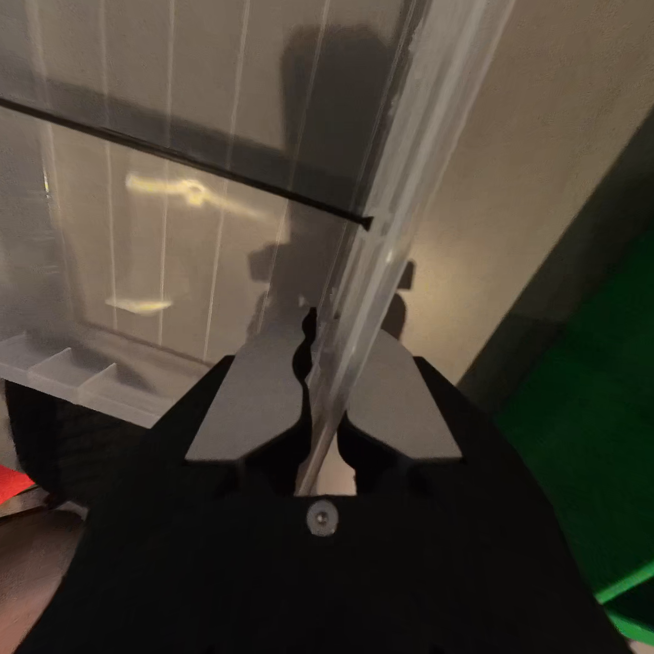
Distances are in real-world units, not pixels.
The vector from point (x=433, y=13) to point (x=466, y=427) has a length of 6.1 in.
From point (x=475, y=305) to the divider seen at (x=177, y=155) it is 7.3 in.
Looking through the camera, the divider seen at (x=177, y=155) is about 5.9 in away.
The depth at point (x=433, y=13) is 4.3 in.
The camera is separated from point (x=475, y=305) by 6.2 in.
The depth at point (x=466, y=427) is 2.8 in.
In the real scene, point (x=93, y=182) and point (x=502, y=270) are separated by 9.4 in, point to point.
